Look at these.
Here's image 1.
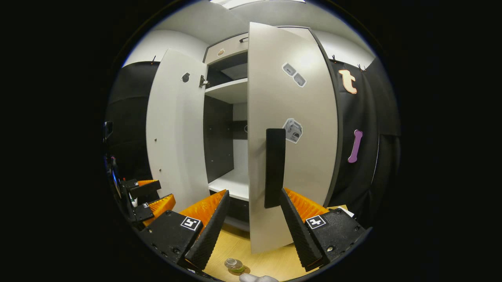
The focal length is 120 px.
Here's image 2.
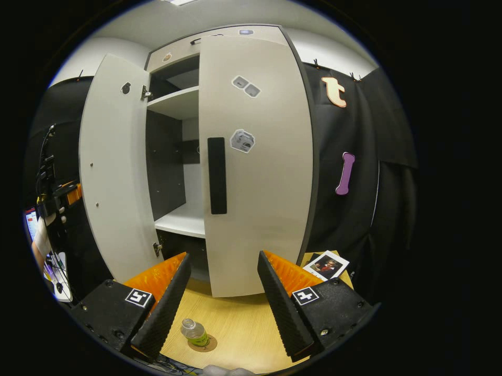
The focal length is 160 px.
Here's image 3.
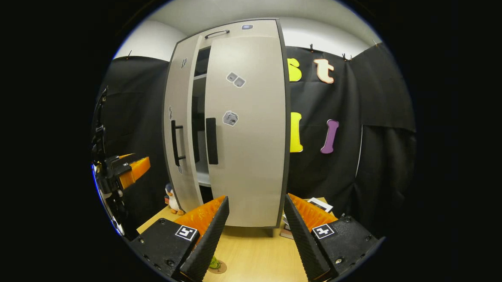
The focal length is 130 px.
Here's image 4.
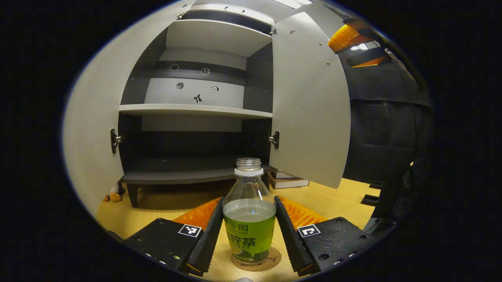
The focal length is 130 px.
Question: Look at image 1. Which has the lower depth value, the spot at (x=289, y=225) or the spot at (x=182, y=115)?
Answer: The spot at (x=289, y=225)

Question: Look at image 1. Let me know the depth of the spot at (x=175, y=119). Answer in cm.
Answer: 33.4 centimetres

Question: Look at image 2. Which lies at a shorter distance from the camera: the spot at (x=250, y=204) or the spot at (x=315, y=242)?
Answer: The spot at (x=250, y=204)

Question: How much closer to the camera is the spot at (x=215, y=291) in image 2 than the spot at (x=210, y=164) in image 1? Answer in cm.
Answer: 14.9 centimetres

